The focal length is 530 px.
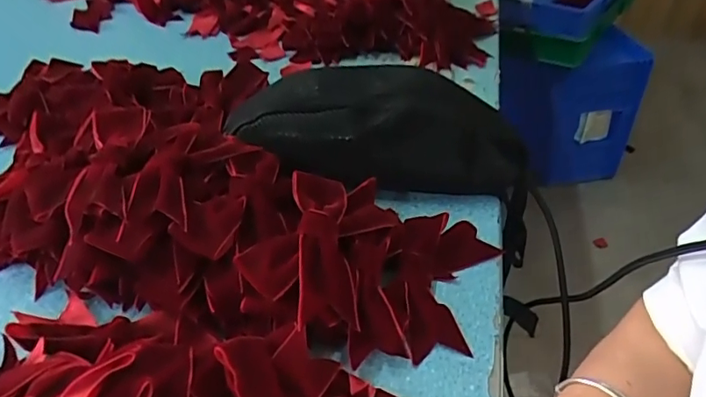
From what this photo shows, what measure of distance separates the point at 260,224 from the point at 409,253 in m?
0.116

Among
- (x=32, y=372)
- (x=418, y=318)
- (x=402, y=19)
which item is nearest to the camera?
(x=32, y=372)

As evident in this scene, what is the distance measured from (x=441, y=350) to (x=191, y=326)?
0.558 ft

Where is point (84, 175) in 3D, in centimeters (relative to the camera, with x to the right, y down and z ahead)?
(-18.9, -1.6, 38.7)

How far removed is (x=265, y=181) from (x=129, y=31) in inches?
20.44

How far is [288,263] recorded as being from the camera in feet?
1.106

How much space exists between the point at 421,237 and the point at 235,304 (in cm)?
15.3

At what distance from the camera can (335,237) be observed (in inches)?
14.14

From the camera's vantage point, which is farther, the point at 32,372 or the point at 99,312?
the point at 99,312

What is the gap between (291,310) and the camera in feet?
1.096

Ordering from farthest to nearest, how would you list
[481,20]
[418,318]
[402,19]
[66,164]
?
[481,20], [402,19], [66,164], [418,318]

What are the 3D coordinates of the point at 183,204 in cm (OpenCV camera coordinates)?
(-11.1, 0.4, 35.8)

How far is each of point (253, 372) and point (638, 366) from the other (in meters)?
0.217

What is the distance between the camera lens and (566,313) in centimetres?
44.7

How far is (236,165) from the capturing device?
402 mm

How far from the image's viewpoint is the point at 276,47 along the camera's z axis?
2.332ft

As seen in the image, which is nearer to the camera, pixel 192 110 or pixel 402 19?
pixel 192 110

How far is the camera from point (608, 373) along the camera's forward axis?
28.7 centimetres

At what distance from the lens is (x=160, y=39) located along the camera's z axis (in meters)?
0.765

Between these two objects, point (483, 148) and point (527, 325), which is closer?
point (483, 148)

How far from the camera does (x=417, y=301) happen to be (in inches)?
15.16

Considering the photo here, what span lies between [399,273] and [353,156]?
0.117m

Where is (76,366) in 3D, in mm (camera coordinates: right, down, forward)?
(-148, 91, 292)
